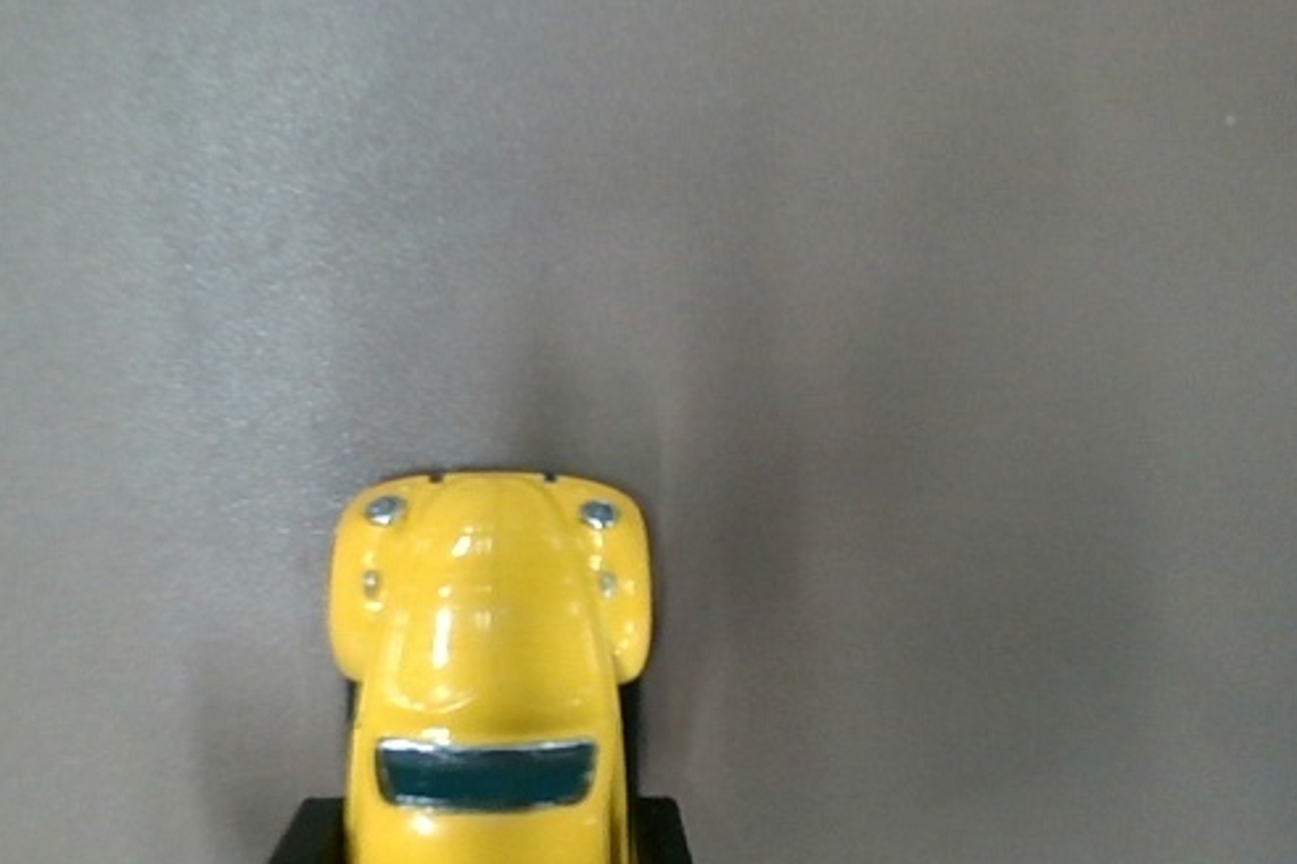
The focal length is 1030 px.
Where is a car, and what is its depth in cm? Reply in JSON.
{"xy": [487, 593], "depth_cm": 14.0}
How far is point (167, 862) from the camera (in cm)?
16.5
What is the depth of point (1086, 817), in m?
0.17
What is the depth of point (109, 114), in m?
0.15
